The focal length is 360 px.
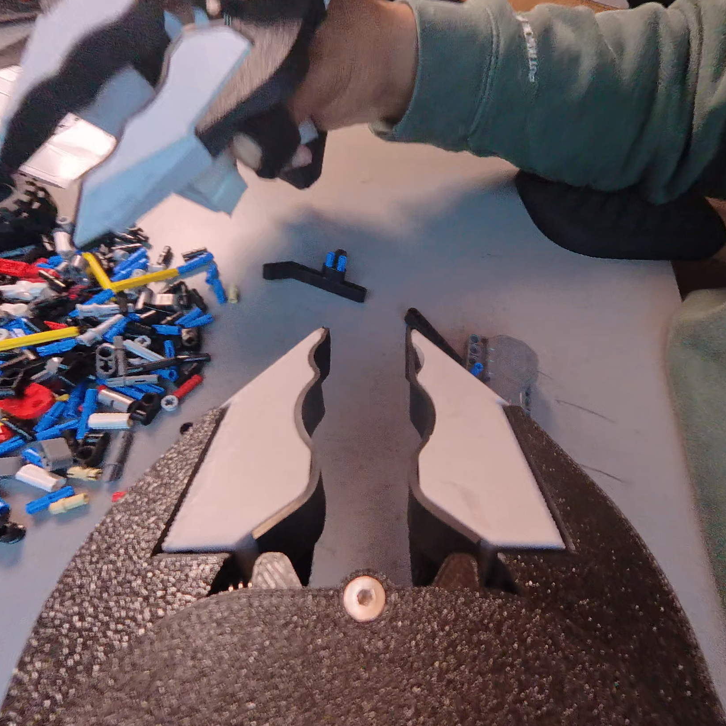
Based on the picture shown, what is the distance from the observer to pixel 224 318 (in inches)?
8.59

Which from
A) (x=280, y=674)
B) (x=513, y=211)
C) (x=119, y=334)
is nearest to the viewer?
(x=280, y=674)

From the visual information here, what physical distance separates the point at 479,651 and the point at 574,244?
12.38 inches

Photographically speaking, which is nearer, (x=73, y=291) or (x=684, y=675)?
(x=684, y=675)

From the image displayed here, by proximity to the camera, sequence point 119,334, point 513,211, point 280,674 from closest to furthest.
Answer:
point 280,674
point 119,334
point 513,211

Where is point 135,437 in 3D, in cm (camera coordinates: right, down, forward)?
(-11.0, 3.7, 17.7)

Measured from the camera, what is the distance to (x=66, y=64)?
147 millimetres

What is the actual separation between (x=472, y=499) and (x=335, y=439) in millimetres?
124

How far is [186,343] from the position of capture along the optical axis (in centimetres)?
19.7

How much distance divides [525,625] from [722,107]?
1.190 ft

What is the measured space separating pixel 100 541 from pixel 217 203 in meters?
0.162

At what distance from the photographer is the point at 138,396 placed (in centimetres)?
18.3

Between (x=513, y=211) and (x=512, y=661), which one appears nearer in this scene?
(x=512, y=661)

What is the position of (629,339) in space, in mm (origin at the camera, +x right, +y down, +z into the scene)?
(190, -16, 248)

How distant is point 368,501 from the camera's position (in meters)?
0.173

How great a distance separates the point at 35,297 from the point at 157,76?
5.24 inches

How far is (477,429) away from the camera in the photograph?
8.7 cm

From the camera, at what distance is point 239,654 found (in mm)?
46

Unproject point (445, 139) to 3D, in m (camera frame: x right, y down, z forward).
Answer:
(0.057, -0.154, 0.249)

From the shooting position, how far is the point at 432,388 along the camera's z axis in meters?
0.101

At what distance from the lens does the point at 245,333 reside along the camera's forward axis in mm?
214

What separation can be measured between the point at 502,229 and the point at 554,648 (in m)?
0.302

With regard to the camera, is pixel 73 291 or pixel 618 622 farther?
pixel 73 291
